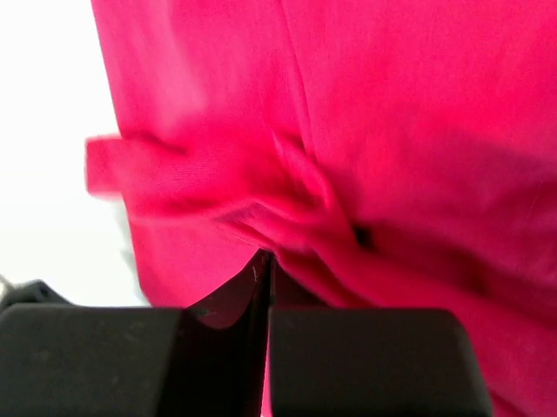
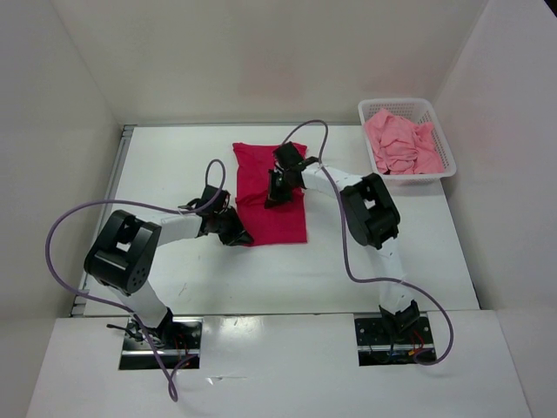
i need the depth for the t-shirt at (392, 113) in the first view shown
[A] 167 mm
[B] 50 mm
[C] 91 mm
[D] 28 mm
C
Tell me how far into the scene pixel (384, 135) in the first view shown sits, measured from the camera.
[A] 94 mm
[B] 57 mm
A
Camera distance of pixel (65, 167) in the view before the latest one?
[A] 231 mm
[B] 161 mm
A
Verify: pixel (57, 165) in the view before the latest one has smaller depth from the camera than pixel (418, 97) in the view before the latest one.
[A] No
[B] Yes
A
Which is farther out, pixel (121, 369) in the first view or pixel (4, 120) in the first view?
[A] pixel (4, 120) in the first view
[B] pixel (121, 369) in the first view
A
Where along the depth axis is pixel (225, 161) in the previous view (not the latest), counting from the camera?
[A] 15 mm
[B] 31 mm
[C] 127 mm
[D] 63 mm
C
